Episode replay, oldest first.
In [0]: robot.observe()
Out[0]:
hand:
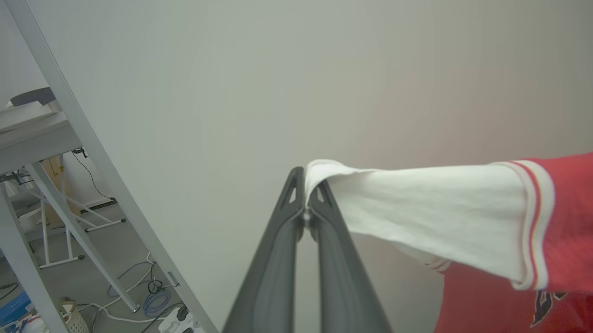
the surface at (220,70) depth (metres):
0.25
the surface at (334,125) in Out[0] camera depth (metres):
0.28
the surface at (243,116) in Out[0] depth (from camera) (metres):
0.27
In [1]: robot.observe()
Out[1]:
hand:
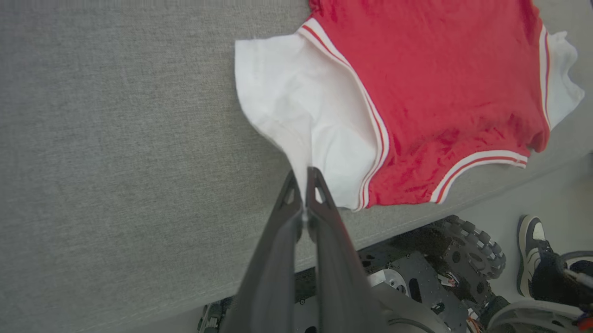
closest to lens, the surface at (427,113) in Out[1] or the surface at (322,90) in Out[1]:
surface at (322,90) in Out[1]
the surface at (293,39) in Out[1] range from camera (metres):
0.16
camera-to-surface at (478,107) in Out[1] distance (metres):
0.23
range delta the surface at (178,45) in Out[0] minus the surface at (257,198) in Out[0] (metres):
-0.06
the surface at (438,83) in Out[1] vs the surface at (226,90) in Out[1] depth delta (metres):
0.06
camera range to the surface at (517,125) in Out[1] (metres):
0.25
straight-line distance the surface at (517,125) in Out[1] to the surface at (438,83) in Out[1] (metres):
0.13
